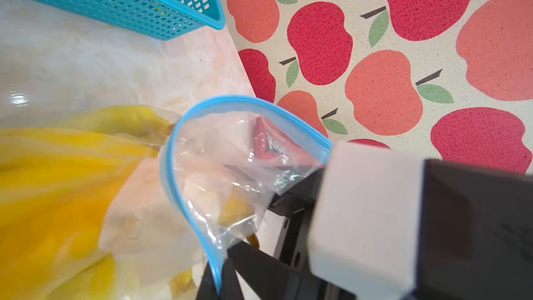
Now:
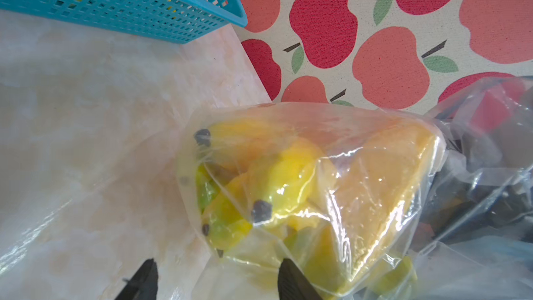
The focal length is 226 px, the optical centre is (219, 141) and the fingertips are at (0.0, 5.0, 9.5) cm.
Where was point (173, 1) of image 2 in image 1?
out of view
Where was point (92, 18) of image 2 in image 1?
[69, 4]
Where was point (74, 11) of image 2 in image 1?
out of view
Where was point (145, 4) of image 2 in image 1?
out of view
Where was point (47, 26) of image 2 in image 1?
[19, 3]
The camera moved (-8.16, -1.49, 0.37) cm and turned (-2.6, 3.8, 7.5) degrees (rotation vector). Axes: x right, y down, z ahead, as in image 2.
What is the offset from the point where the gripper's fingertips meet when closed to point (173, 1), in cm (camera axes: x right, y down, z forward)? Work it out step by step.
Match in image 1: out of view, so can't triangulate
Depth by eye ≈ 24.6 cm
Right of the camera ≈ -5.0 cm
Down from the camera ≈ -14.3 cm
Offset = (right, down, depth) - fingertips = (-5.0, -14.3, 24.6) - (0.0, 5.0, 9.5) = (-5.0, -19.3, 15.1) cm
Between the fingers? no
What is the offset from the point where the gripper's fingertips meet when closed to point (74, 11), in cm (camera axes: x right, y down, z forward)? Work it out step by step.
Match in image 1: out of view, so can't triangulate
Depth by eye ≈ 21.6 cm
Right of the camera ≈ -14.0 cm
Down from the camera ≈ -11.7 cm
Offset = (right, down, depth) - fingertips = (-14.0, -11.7, 21.6) - (0.0, 5.0, 9.5) = (-14.0, -16.7, 12.1) cm
Between the fingers? no
